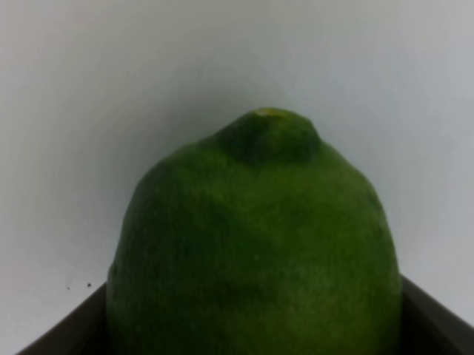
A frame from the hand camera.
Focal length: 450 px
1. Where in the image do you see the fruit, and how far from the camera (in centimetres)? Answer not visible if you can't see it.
column 252, row 244, 7cm
